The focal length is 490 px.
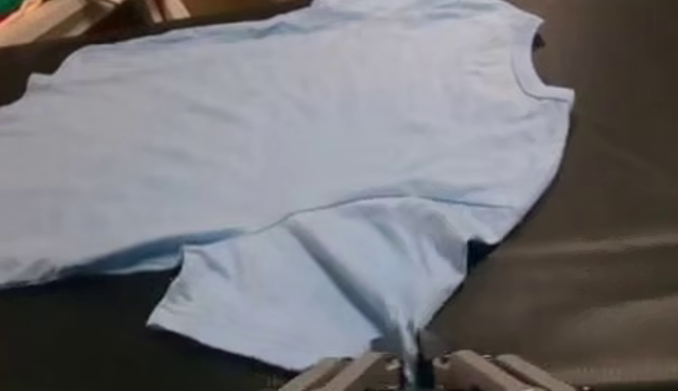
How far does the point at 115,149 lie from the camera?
45.0cm

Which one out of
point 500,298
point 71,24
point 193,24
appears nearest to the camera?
point 500,298

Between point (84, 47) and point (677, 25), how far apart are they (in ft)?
2.36

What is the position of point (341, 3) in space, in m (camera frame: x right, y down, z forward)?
(0.005, -0.230, 0.603)

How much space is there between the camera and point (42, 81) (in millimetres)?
619

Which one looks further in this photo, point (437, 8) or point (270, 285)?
point (437, 8)

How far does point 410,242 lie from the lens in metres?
0.27

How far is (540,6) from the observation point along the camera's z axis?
0.50m

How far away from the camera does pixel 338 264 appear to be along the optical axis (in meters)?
0.27

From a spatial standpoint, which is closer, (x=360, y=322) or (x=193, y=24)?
(x=360, y=322)

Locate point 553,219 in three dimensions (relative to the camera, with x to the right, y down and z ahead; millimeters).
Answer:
(126, 14, 273)

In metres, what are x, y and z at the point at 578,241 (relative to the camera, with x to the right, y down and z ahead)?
(0.134, 0.025, 0.257)

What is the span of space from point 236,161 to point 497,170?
0.657 ft

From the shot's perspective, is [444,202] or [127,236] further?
[127,236]

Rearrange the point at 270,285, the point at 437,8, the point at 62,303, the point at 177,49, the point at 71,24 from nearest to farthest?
the point at 270,285 → the point at 62,303 → the point at 437,8 → the point at 177,49 → the point at 71,24

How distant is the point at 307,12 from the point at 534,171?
39.8 cm

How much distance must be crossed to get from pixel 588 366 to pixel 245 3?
207.6 centimetres

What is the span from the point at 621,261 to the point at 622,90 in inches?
7.05

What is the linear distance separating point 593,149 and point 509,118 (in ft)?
0.21

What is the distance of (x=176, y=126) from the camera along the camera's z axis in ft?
1.50

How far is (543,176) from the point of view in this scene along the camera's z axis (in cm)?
29.7

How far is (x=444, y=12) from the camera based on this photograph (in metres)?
0.53

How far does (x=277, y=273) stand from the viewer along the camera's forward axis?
28.4cm
